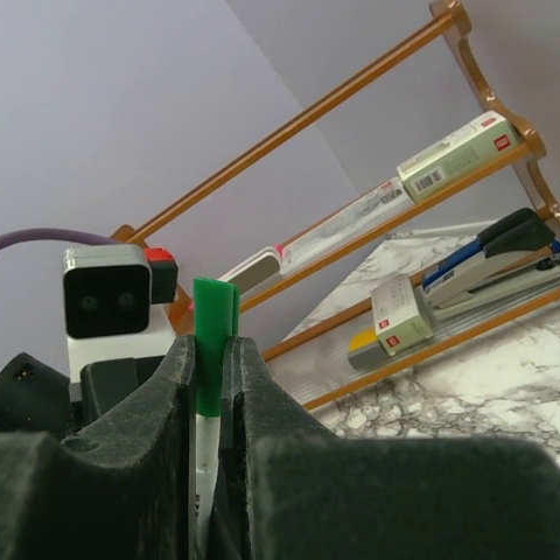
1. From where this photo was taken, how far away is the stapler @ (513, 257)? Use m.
around 0.533m
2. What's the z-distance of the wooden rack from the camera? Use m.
around 0.520m
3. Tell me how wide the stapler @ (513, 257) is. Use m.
around 0.076m
